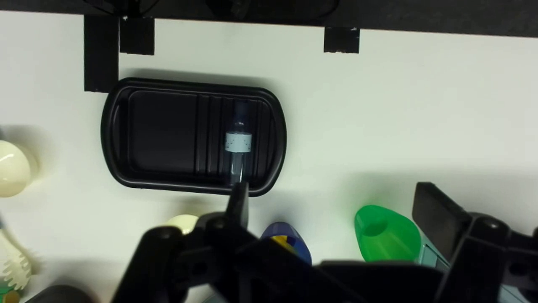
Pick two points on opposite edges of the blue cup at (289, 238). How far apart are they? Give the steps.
Physical size ~ 7.0 cm
Endpoints: (267, 227), (308, 248)
Size in pixels = sqrt((308 - 267)**2 + (248 - 227)**2) = 46 px
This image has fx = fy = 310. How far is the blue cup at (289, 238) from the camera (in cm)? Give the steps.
Distance from the camera = focal length * physical size / size in pixels = 310 * 7.0 / 46 = 47.2 cm
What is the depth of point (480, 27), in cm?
112.1
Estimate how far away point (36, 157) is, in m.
0.468
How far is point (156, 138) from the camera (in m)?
0.461
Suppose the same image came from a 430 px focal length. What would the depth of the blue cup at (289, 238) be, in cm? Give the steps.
Distance from the camera = focal length * physical size / size in pixels = 430 * 7.0 / 46 = 65.4 cm
